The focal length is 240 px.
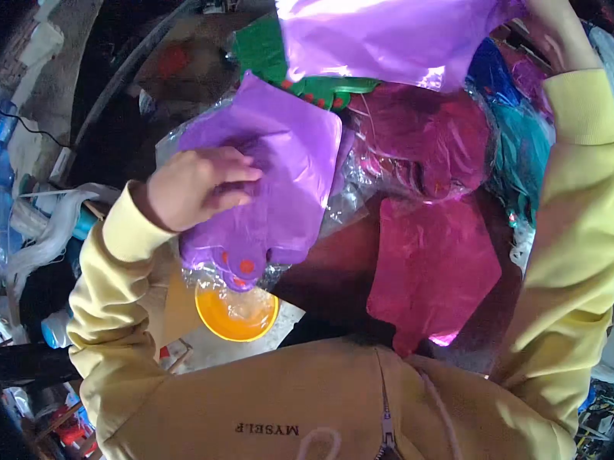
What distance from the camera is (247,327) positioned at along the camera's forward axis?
0.693 m

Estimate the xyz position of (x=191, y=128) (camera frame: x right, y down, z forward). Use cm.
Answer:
(-18.0, -15.5, 30.9)

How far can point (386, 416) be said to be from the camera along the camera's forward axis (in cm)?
13.1

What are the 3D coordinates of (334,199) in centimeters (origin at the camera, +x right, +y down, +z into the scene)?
(3.5, -4.0, 30.3)

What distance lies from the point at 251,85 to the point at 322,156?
0.143 metres

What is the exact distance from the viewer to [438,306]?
294mm

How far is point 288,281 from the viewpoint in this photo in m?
0.318

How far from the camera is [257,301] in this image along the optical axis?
748mm

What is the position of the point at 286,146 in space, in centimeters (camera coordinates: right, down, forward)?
(-2.6, -10.2, 27.5)

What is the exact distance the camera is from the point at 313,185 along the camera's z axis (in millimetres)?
272

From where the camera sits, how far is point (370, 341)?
298 millimetres

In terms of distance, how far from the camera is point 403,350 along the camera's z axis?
0.293 metres

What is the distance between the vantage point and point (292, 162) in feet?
0.902
